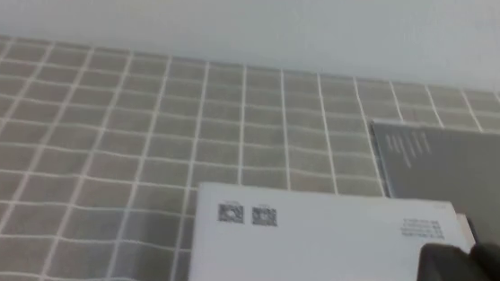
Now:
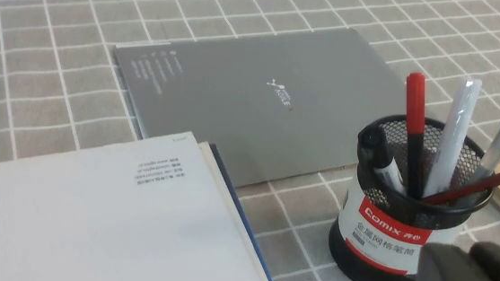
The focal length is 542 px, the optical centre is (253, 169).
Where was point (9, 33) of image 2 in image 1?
[289, 95]
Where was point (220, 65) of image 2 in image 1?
[465, 153]
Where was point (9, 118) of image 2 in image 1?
[286, 159]
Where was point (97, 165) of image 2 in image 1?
[369, 211]
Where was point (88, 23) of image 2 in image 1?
[351, 98]
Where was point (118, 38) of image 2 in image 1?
[376, 114]
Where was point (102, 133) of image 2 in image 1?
[358, 189]
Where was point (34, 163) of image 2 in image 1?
[321, 197]
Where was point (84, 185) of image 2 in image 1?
[359, 224]
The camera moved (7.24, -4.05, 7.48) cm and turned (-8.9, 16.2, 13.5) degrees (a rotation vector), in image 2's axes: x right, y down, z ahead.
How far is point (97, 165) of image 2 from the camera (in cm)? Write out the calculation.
In image 1: (369, 211)
Lens distortion: small
Without the rotation = (369, 211) rotated by (8.9, -16.2, -13.5) degrees = (212, 117)
Disparity in x = 212 − 97 = 115 px
Pixels from centre = 212 − 253 = -41 px
Depth = (focal length × move right − pixels from centre × move ahead) / disparity = (542 × 7.24 − (-41) × 7.48) / 115 = (3924.08 − (-306.68)) / 115 = 4230.76 / 115 = 36.8 cm
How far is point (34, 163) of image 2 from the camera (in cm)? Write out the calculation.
In image 1: (321, 197)
Lens distortion: small
Without the rotation = (321, 197) rotated by (8.9, -16.2, -13.5) degrees = (162, 114)
Disparity in x = 162 − 34 = 128 px
Pixels from centre = 162 − 253 = -91 px
Depth = (focal length × move right − pixels from centre × move ahead) / disparity = (542 × 7.24 − (-91) × 7.48) / 128 = (3924.08 − (-680.68)) / 128 = 4604.76 / 128 = 36.0 cm
